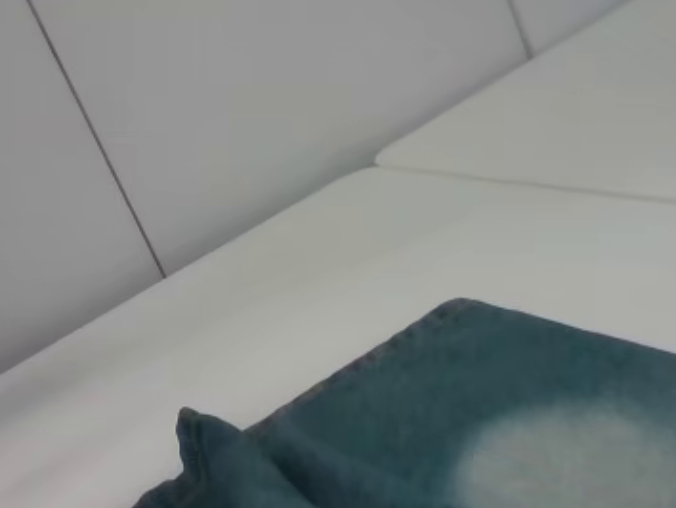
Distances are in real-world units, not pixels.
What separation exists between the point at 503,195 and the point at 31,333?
0.376 meters

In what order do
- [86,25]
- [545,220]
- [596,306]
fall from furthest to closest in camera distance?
[86,25] → [545,220] → [596,306]

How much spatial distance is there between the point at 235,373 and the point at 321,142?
316mm

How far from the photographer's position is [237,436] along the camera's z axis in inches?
22.22

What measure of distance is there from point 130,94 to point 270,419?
355mm

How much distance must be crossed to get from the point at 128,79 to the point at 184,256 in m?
0.152

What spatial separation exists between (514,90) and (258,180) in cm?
22.6

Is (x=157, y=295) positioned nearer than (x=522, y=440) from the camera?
No

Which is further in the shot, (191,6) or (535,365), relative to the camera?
(191,6)

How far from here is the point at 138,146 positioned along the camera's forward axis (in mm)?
895

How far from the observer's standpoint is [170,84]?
89.5cm

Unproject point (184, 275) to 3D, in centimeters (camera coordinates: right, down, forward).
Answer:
(-11.9, 1.7, 89.6)

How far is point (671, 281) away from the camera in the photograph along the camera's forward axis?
0.598 m

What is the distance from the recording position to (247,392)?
0.671m

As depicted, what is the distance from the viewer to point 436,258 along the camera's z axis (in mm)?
734

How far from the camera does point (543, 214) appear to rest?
0.730m

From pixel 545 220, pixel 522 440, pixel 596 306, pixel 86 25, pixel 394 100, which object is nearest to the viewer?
pixel 522 440

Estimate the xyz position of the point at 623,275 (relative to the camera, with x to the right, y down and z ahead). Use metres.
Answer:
(0.148, 0.011, 0.623)

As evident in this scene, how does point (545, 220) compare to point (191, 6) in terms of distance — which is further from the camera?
point (191, 6)

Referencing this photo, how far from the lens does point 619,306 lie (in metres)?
0.596

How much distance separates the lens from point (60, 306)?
89.3 cm

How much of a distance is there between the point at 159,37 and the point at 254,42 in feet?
0.266

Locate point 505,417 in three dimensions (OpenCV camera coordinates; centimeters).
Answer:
(7.5, 7.4, 54.4)
